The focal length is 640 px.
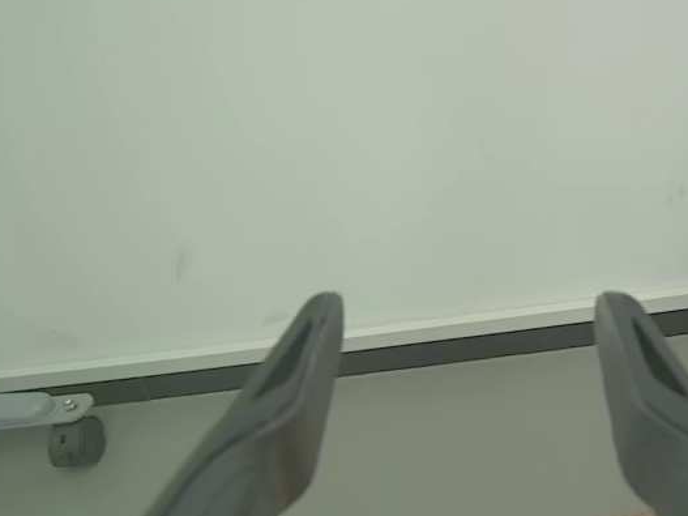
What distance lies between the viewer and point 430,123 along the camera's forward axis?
63.4 centimetres

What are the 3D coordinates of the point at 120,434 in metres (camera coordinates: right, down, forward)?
(-0.259, 0.210, 0.791)

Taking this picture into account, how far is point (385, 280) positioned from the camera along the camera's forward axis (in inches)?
28.62

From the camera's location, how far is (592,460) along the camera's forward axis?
61.5 centimetres

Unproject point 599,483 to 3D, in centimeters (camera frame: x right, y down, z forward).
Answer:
(25.7, 22.9, 59.0)

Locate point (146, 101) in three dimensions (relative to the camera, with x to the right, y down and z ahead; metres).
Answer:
(-0.183, -0.149, 0.650)

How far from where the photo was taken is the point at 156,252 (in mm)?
734

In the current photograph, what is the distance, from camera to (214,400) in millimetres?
807

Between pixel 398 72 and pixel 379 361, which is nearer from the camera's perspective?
pixel 398 72

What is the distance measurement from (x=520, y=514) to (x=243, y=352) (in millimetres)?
372

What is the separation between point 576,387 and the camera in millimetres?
703

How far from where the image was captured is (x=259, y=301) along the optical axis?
2.478ft

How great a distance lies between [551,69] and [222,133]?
329mm

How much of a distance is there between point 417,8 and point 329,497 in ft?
1.606

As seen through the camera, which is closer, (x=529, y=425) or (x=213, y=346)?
(x=529, y=425)

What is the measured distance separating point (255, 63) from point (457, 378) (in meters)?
0.418

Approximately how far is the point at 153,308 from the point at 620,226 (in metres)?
0.542

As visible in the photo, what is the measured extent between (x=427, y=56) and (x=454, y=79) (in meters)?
0.034

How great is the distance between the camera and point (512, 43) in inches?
23.14

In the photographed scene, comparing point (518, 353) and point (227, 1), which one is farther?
point (518, 353)

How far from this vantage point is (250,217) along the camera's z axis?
0.703 metres
